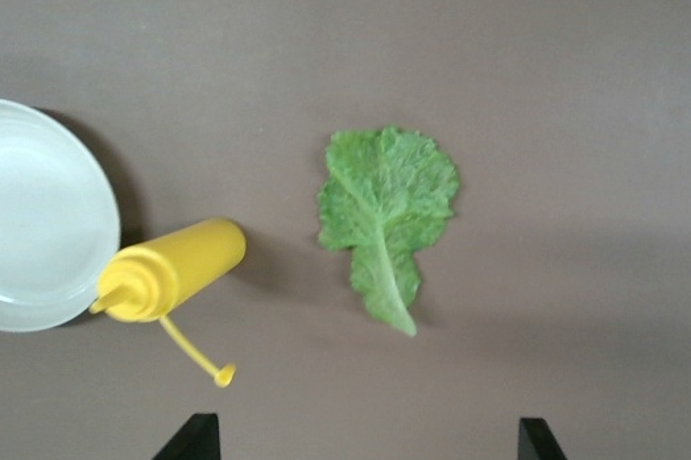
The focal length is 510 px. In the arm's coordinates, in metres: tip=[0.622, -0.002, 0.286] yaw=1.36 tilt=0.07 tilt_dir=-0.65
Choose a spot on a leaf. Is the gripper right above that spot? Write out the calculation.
Leaf: pixel (387, 194)
Where the gripper would land: (399, 256)
Offset right in the picture: about -0.010 m
Offset up in the picture: about 0.053 m
Picture right, in the arm's axes = (cos(yaw), sin(yaw)) = (cos(1.36), sin(1.36)) = (0.209, 0.978)
Picture up, in the arm's axes = (-sin(yaw), cos(yaw)) = (-0.978, 0.209)
Move = offset right * picture right + offset up * picture up = -0.010 * (0.209, 0.978) + 0.053 * (-0.978, 0.209) = (-0.054, 0.001) m
Target = tip + move = (0.622, -0.002) + (-0.054, 0.001) = (0.568, -0.001) m
Distance to move = sqrt((-0.054)^2 + 0.001^2) = 0.054 m
Lined up (within 0.02 m)? 0.054 >= 0.02, so no
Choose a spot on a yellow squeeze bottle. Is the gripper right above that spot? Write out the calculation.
Yellow squeeze bottle: pixel (149, 277)
Where the gripper would land: (399, 256)
Offset right in the picture: about -0.146 m
Offset up in the picture: about 0.016 m, after correcting for the viewing angle (in raw pixels, the point is below the landing spot)
Picture right, in the arm's axes = (cos(yaw), sin(yaw)) = (cos(1.36), sin(1.36)) = (0.209, 0.978)
Picture up, in the arm's axes = (-sin(yaw), cos(yaw)) = (-0.978, 0.209)
Move = offset right * picture right + offset up * picture up = -0.146 * (0.209, 0.978) + 0.016 * (-0.978, 0.209) = (-0.046, -0.139) m
Target = tip + move = (0.622, -0.002) + (-0.046, -0.139) = (0.576, -0.141) m
Distance to move = sqrt((-0.046)^2 + (-0.139)^2) = 0.146 m
Lined up (within 0.02 m)? 0.146 >= 0.02, so no
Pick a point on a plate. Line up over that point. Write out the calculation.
Plate: pixel (50, 215)
Where the gripper would land: (399, 256)
Offset right in the picture: about -0.307 m
Offset up in the picture: about 0.038 m
Picture right, in the arm's axes = (cos(yaw), sin(yaw)) = (cos(1.36), sin(1.36)) = (0.209, 0.978)
Picture up, in the arm's axes = (-sin(yaw), cos(yaw)) = (-0.978, 0.209)
Move = offset right * picture right + offset up * picture up = -0.307 * (0.209, 0.978) + 0.038 * (-0.978, 0.209) = (-0.101, -0.292) m
Target = tip + move = (0.622, -0.002) + (-0.101, -0.292) = (0.521, -0.294) m
Distance to move = sqrt((-0.101)^2 + (-0.292)^2) = 0.309 m
Lined up before moving (within 0.02 m)? 0.309 >= 0.02, so no
